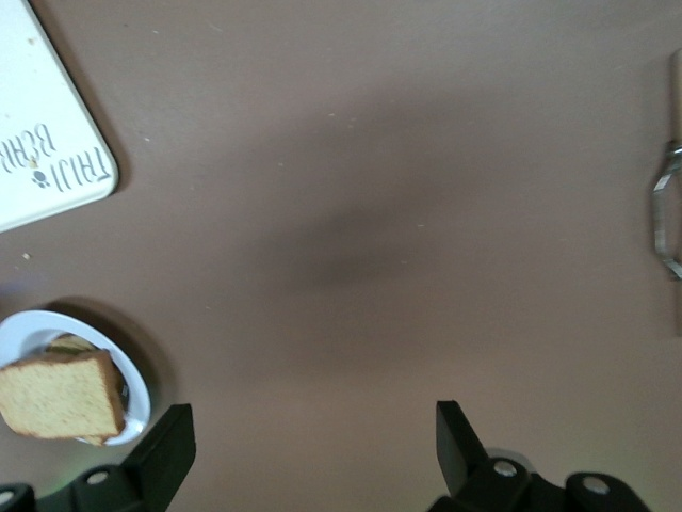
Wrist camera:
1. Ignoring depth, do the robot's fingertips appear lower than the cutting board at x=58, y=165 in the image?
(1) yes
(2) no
1
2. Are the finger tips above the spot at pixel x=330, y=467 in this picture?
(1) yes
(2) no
1
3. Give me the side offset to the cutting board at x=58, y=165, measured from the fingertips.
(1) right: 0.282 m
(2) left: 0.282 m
2
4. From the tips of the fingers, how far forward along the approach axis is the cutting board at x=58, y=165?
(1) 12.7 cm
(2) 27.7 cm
2
